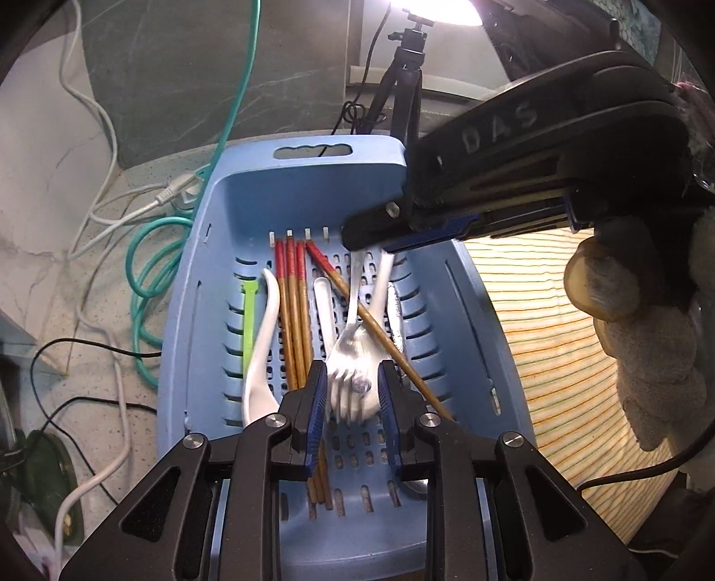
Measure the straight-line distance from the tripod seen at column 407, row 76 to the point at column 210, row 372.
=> Roughly 31.8 centimeters in a straight line.
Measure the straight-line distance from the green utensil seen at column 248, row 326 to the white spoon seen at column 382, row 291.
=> Roughly 10.7 centimeters in a straight line.
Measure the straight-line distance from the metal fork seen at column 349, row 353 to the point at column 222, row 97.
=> Roughly 33.9 centimeters in a straight line.
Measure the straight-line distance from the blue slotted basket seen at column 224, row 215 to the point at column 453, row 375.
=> Roughly 21.5 centimeters in a straight line.
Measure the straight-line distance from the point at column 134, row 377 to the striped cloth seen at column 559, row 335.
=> Roughly 37.2 centimeters in a straight line.
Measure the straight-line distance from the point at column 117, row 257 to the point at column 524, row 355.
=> Roughly 43.8 centimeters in a straight line.
